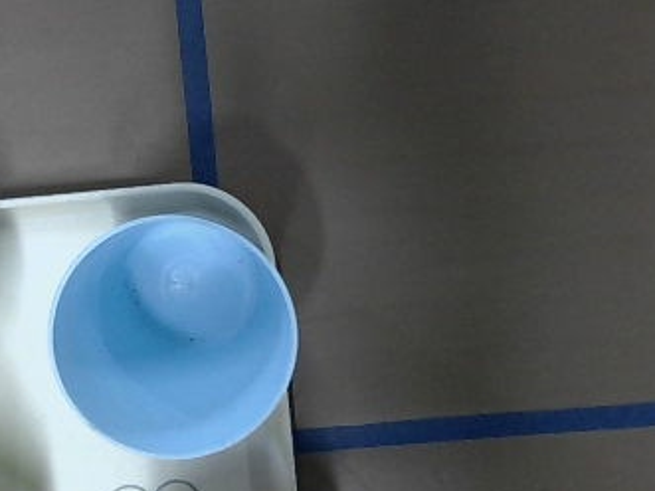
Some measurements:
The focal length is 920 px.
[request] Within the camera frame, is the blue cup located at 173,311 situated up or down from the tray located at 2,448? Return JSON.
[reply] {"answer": "up"}
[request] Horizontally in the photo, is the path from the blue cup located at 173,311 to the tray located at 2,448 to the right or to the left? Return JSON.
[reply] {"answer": "left"}
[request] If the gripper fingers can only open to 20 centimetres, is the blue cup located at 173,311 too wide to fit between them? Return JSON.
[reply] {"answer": false}
